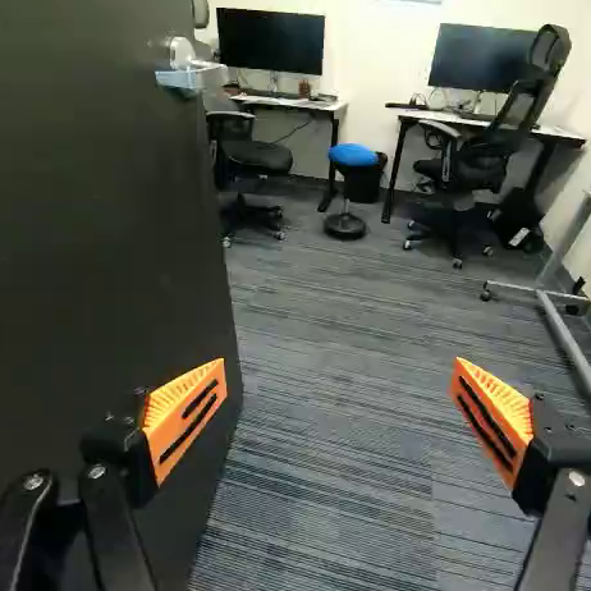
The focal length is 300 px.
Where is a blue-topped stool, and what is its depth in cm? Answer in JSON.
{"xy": [362, 165], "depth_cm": 189.8}
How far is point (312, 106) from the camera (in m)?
2.167
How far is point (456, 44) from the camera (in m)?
2.032
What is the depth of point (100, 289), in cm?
33.4
